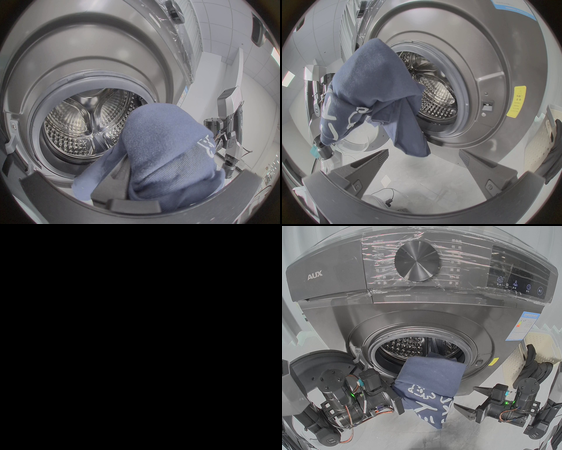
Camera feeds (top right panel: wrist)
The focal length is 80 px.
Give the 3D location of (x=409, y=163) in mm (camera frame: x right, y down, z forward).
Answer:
(-108, 420, 538)

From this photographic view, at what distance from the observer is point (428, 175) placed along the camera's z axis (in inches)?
16.72

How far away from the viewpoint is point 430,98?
1.686ft

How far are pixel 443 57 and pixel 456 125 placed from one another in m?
0.155

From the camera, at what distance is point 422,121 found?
0.378 m

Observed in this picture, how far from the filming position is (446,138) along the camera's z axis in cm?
26.3

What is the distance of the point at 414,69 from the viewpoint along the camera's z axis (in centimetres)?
50.0

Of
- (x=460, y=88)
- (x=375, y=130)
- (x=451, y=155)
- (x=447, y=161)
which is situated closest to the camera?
(x=460, y=88)

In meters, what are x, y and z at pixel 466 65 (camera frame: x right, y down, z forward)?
(0.064, -0.068, 0.091)

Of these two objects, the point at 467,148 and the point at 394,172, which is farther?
the point at 394,172

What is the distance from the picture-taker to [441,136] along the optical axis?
268 millimetres

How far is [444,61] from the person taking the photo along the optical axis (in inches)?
4.05

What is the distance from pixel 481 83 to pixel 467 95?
0.102 feet

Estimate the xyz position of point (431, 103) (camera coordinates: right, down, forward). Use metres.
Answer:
(0.061, -0.051, 0.489)

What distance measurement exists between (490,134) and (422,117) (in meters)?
0.301

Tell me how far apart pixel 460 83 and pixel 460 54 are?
4.5 cm

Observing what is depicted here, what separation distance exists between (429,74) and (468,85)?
409 mm

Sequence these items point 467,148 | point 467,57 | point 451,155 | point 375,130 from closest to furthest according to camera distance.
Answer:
point 467,57, point 467,148, point 451,155, point 375,130

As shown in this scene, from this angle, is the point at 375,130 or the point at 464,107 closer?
the point at 464,107

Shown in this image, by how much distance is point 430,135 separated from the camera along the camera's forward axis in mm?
341

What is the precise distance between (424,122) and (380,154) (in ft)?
0.976

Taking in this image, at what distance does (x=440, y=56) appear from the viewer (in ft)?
0.331

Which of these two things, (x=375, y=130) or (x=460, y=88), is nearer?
(x=460, y=88)
